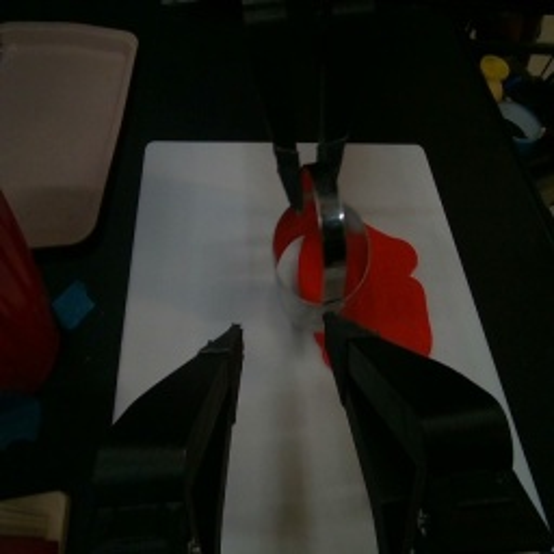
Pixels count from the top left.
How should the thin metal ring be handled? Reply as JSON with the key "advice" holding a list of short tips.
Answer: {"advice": ["Grip it gently so the thin band does not bend", "Watch for a sharp edge", "Keep it steady and lift it straight up from the board"]}
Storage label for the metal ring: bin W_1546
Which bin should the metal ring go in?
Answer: The metal ring should go in bin W_1546.
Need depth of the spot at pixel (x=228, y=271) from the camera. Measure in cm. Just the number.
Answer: 25.5
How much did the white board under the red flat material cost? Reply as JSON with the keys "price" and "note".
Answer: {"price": null, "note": "The photo does not show what the board cost, so I can't tell."}
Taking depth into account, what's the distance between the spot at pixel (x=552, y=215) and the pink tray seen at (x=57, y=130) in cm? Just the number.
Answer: 44.8
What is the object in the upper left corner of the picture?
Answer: It is a flat pink tray with a raised rim.
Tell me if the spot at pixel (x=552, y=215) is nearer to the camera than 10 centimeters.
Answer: no
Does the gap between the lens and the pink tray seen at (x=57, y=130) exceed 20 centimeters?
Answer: yes
